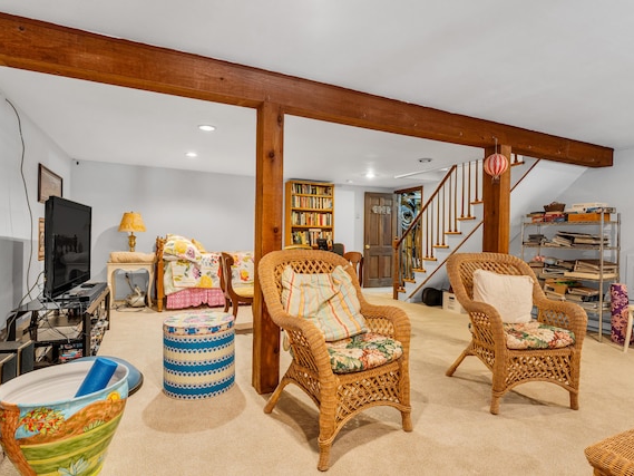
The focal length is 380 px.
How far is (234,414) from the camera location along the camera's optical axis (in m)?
2.23

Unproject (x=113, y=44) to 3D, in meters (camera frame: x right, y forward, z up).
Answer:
(-1.13, 2.12, 1.07)

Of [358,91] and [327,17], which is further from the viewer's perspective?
[358,91]

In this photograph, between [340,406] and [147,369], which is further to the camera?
[147,369]

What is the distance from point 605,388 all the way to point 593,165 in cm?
276

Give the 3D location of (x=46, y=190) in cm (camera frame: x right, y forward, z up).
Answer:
(-290, 410, 51)

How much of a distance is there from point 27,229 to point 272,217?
260 centimetres

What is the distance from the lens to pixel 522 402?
243cm

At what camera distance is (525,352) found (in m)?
2.32

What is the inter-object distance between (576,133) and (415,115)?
1.91m

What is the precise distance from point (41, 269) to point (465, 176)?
5575 mm

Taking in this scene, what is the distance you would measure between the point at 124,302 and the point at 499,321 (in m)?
5.10

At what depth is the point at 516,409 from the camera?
2.34 meters

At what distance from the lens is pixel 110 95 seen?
117 inches

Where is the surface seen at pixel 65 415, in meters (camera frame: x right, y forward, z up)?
(-0.71, 1.07, -0.50)

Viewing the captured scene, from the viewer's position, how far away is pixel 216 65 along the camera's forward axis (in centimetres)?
237

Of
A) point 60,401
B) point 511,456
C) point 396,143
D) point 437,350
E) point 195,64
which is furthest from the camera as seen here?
point 396,143

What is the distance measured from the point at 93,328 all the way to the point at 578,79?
421cm

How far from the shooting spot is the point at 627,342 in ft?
11.8

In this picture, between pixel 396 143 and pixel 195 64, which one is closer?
pixel 195 64

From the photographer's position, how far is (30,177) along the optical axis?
11.9 feet

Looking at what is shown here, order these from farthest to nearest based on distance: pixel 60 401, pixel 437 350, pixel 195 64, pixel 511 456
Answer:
pixel 437 350 → pixel 195 64 → pixel 511 456 → pixel 60 401

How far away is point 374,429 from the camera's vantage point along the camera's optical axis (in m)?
2.06
